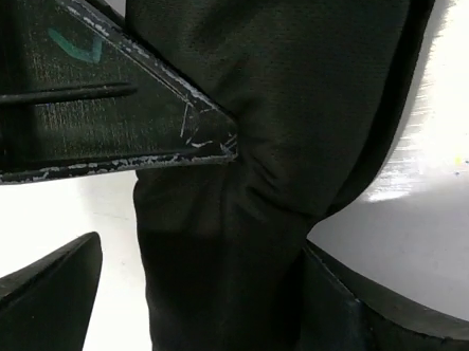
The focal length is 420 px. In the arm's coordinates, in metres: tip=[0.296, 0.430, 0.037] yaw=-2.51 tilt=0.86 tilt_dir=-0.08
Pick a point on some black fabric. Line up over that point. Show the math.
Black fabric: pixel (285, 29)
Going straight down, the gripper lands at: (192, 245)
Error right in the image ≈ 0.038 m
Error up in the image ≈ 0.071 m
Image right, in the arm's axes = (cos(yaw), sin(yaw)) = (cos(-2.51), sin(-2.51)) = (-0.807, -0.590)
Image up, in the arm's axes = (-sin(yaw), cos(yaw)) = (0.590, -0.807)
Move = error right × image right + error up × image up = 0.038 × (-0.807, -0.590) + 0.071 × (0.590, -0.807) = (0.011, -0.080) m
Target = tip + move = (0.296, 0.430) + (0.011, -0.080) = (0.307, 0.350) m
Length of the move = √(0.011² + (-0.080)²) = 0.081 m
Lined up before the move (within 0.02 m)? 0.081 ≥ 0.02, so no
